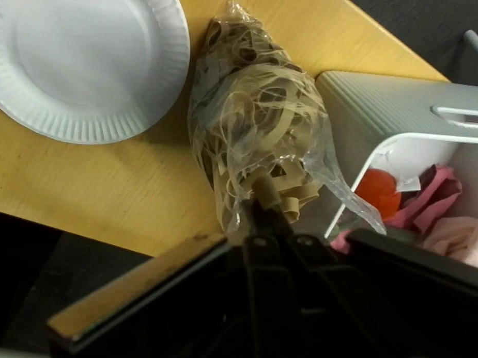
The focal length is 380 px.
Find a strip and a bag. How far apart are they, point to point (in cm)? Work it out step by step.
Strip: pixel (290, 195), depth ≈ 35.8 cm
Bag: pixel (264, 113), depth ≈ 30.1 cm
Difference across the image ≈ 7.5 cm
Depth difference = 35.8 − 30.1 = 5.7 cm
Distance = √(difference across the image² + depth difference²) = √(7.5² + 5.7²) = 9.4 cm
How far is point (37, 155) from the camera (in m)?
0.479
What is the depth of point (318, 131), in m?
0.303
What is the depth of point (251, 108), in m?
0.308
